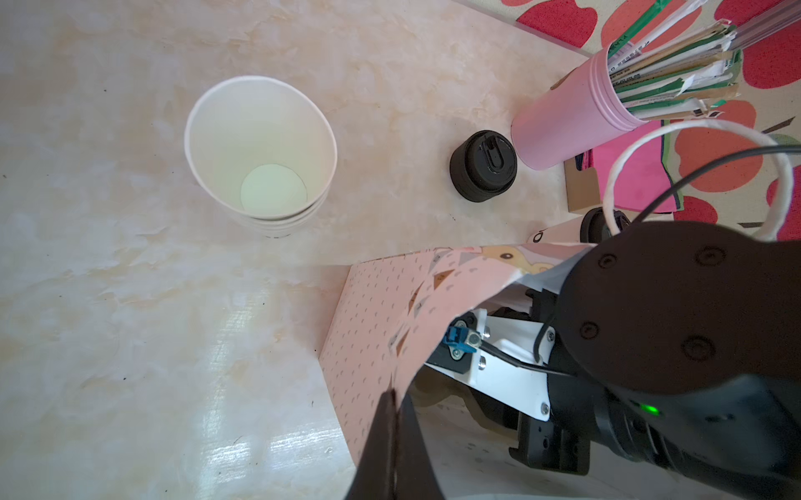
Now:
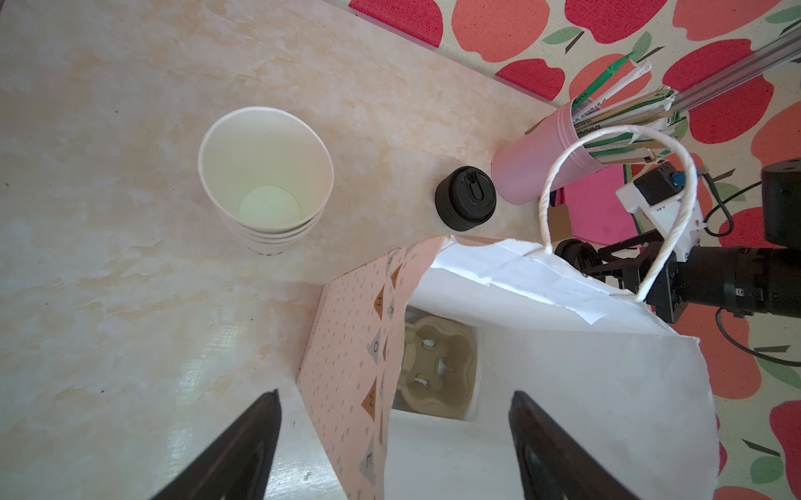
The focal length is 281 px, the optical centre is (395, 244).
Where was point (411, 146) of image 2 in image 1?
[423, 110]
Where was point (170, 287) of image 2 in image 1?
[179, 275]
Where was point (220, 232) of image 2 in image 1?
[225, 215]
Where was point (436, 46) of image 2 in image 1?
out of view
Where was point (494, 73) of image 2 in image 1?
[515, 19]
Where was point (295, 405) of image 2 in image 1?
[314, 385]
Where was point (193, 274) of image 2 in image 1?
[202, 260]
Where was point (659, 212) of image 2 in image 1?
moved
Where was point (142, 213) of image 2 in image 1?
[144, 199]
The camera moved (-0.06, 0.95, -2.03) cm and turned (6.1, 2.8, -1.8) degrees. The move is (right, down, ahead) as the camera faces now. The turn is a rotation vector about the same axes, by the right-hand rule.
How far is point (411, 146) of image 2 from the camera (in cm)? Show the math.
Match in image 1: (423, 110)
Lens distortion: small
With the camera's turn undone = (423, 110) rotated by (-6.1, -2.8, 1.8) degrees = (412, 146)
Shift in x = 412 - 411 = 1 px, too small to triangulate
Estimated depth ≈ 45.7 cm
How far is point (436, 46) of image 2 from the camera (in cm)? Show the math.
Match in image 1: out of view, so can't triangulate
Estimated depth ≈ 55.4 cm
